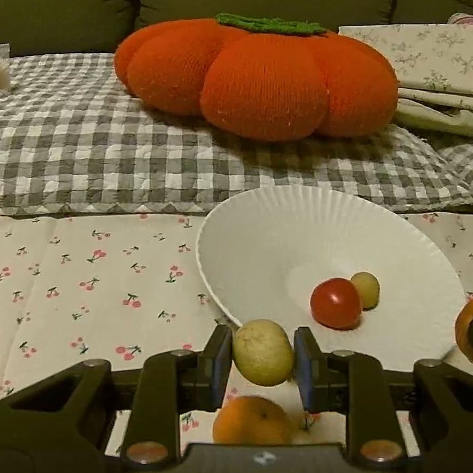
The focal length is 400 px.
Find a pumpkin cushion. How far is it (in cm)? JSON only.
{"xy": [258, 78], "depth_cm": 35.0}
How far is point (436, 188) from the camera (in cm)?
43.1
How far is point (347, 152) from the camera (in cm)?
43.7
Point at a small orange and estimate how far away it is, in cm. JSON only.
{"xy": [249, 419], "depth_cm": 18.5}
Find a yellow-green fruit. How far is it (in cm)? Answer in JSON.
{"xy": [264, 356], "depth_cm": 13.4}
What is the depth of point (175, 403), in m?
0.078
